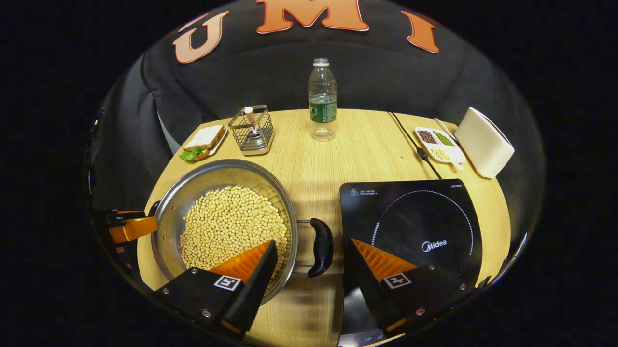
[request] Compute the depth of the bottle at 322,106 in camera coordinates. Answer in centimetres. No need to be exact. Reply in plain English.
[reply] About 30 cm.
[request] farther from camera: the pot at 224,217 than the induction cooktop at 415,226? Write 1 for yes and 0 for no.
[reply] 1
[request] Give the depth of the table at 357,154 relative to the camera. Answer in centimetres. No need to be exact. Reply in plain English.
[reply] It's roughly 34 cm from the lens.
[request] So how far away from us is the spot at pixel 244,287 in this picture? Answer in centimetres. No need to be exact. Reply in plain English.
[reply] Approximately 7 cm.
